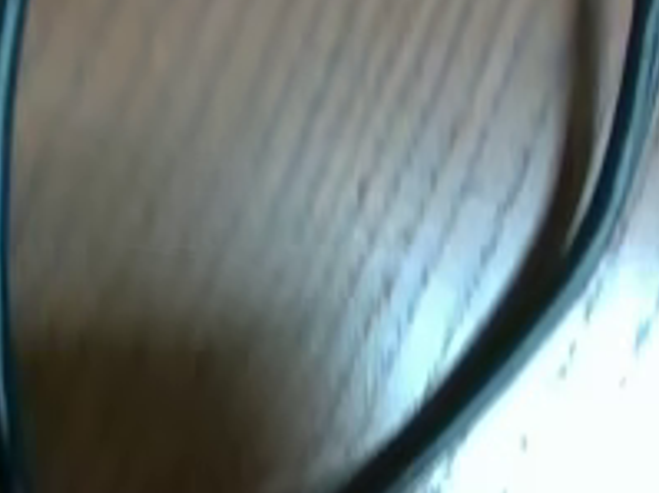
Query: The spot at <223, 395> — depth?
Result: The camera is 5.2 in from the spot at <223, 395>.
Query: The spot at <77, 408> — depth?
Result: The camera is 5.0 in from the spot at <77, 408>.
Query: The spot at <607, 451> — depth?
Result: The camera is 5.8 in from the spot at <607, 451>.
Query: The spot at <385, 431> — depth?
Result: The camera is 5.5 in from the spot at <385, 431>.
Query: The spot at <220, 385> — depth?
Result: The camera is 5.2 in from the spot at <220, 385>.
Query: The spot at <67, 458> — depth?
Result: The camera is 5.0 in from the spot at <67, 458>.
